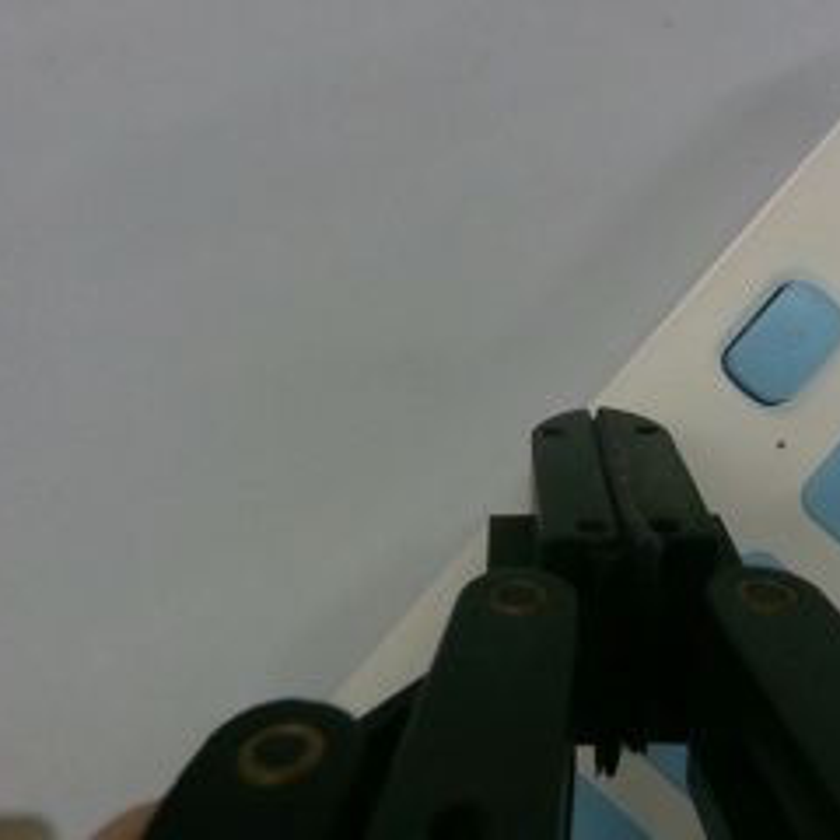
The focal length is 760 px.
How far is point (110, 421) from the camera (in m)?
0.149
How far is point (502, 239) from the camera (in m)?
0.147
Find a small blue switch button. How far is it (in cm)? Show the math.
Pixel: (785, 341)
Edges: (743, 390), (827, 296)
Apparent span = sqrt((827 - 743)^2 + (390 - 296)^2) = 126 px
Real span ≈ 1.8 cm
Depth = focal length * real span / apparent span = 760 * 1.8 / 126 = 10.9 cm
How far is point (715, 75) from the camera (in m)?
0.147
